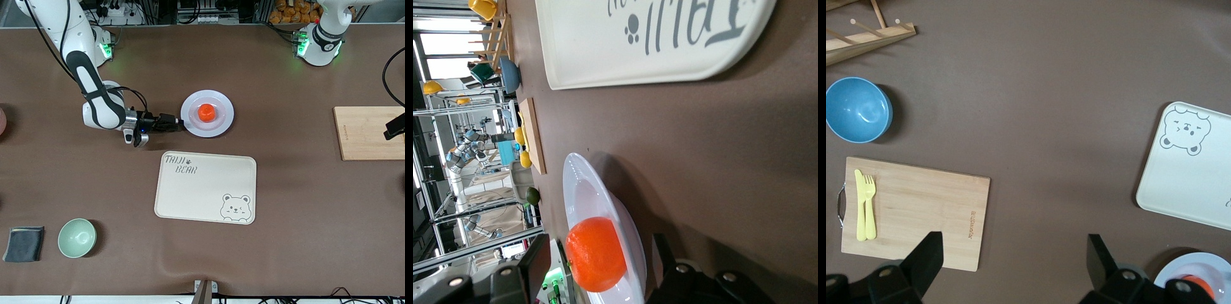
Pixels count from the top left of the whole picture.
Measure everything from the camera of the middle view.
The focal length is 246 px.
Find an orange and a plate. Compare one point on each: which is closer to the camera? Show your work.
Orange: pixel (596, 253), depth: about 21.7 cm
Plate: pixel (602, 189), depth: about 19.2 cm
Depths: 19.2 < 21.7
Answer: plate
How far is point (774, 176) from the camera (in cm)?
10.2
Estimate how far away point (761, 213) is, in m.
0.111
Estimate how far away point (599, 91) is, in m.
0.257
